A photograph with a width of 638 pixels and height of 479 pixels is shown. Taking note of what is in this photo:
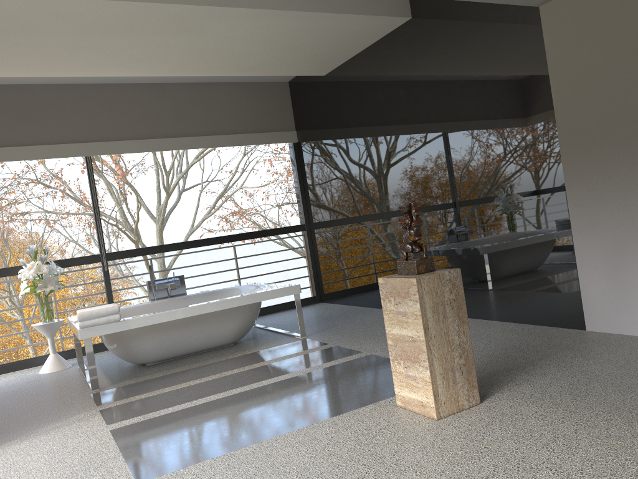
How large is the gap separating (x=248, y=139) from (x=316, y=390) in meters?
4.32

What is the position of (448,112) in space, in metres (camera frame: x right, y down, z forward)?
(1.13, -1.06, 4.84)

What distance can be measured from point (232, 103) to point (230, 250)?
8.25 feet

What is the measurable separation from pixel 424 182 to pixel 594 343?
2.19 metres

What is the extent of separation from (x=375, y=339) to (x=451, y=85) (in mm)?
2268

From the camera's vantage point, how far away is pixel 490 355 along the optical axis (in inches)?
144

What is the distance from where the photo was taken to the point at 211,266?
8398 millimetres

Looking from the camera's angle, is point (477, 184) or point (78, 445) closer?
point (78, 445)

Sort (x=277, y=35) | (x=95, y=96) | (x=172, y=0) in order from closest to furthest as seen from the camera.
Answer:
1. (x=172, y=0)
2. (x=277, y=35)
3. (x=95, y=96)

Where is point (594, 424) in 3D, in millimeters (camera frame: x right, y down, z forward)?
(1178, 815, 2366)

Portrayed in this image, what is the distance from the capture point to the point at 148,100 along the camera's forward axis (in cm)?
653

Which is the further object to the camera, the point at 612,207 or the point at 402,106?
the point at 402,106

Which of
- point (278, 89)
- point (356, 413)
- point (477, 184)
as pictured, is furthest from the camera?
point (278, 89)

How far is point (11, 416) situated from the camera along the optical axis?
13.0 ft

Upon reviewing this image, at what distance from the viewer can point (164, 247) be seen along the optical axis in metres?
6.54

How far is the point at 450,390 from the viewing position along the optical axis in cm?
272

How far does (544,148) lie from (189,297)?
378cm

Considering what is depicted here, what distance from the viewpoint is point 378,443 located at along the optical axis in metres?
2.51

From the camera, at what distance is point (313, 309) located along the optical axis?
6.99m

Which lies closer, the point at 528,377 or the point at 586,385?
the point at 586,385

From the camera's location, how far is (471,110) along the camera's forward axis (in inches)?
181

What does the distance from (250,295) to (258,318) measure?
6.46 feet

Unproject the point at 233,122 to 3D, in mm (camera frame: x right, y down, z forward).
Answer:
(-1087, -1412, 7011)
